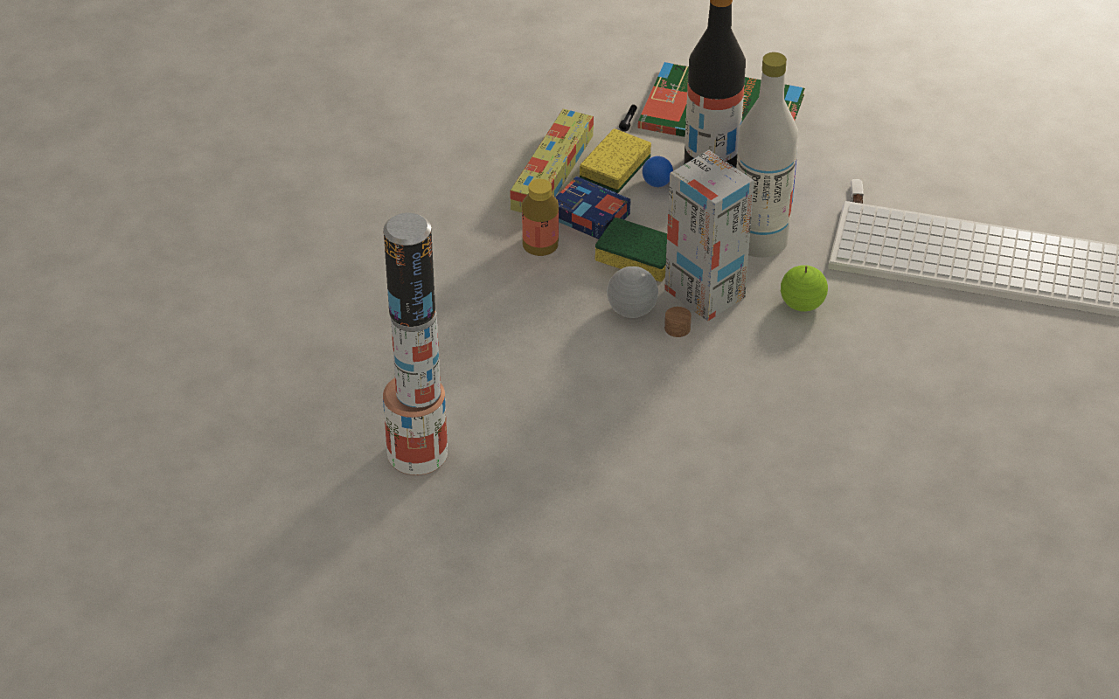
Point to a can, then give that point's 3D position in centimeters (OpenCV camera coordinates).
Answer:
[409,269], at (-16.7, -8.9, 256.4)

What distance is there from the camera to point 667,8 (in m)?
3.480

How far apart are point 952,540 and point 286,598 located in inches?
30.88

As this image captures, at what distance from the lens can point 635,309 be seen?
9.709ft

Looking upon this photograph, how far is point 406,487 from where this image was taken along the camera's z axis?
2785mm

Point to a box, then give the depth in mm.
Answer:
(708, 234), 2894 mm

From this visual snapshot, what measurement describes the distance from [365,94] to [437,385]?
0.750m

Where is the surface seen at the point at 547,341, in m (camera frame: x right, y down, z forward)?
(-0.015, -0.011, 2.966)

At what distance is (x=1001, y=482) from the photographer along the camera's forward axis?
9.158 feet

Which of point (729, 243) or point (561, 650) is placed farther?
point (729, 243)

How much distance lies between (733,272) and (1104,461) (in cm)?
52.4

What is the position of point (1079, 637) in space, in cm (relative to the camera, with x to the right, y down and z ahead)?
(59.1, 32.7, 262.2)

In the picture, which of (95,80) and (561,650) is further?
(95,80)

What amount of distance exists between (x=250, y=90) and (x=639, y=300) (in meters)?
0.739

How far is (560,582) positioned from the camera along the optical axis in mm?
2679

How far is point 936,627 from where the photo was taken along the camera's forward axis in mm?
2632

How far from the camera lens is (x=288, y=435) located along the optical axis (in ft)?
9.339

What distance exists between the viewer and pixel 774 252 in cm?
308.1

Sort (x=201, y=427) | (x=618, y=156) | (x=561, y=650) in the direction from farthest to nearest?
1. (x=618, y=156)
2. (x=201, y=427)
3. (x=561, y=650)
